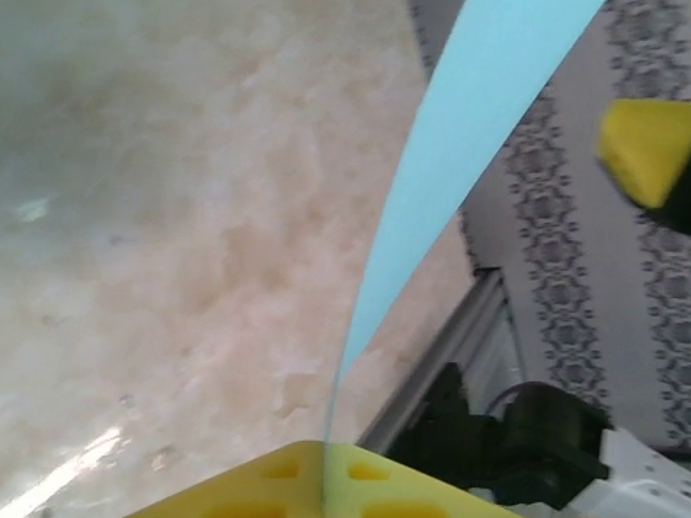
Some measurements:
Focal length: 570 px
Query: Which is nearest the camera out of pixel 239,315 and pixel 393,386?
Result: Pixel 239,315.
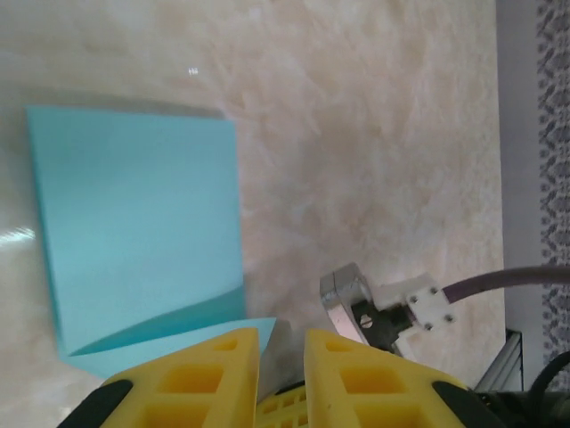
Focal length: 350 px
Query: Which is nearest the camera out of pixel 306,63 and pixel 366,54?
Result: Pixel 306,63.
